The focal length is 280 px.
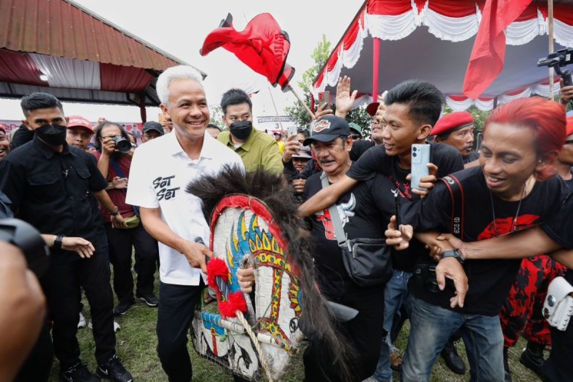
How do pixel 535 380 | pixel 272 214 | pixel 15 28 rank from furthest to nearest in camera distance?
pixel 15 28
pixel 535 380
pixel 272 214

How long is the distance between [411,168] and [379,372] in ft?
5.76

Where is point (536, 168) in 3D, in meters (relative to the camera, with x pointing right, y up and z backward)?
(1.08, 0.10, -1.20)

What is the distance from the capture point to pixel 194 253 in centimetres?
158

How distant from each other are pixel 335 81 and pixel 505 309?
6.05 meters

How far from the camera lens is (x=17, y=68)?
5.72 meters

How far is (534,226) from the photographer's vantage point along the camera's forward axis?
1382mm

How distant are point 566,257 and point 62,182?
3.39 meters

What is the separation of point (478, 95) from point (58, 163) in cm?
444

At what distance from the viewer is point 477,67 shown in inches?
134

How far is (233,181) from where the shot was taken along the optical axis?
1.46 meters

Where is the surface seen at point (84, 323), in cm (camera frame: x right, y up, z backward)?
(-239, -157, -330)

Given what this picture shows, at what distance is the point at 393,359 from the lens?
8.32 ft

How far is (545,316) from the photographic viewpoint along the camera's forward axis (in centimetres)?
168

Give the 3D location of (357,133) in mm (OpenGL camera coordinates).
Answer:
(1153, 929, -4512)

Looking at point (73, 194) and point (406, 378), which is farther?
point (73, 194)

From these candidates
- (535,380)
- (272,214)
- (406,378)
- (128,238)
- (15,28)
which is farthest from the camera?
(15,28)

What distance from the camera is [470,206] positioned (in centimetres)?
142

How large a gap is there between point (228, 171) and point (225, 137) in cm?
166

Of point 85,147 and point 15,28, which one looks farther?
point 15,28

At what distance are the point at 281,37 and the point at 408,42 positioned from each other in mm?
6368

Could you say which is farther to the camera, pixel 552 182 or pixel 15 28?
pixel 15 28

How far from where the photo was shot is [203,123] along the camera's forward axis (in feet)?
5.96
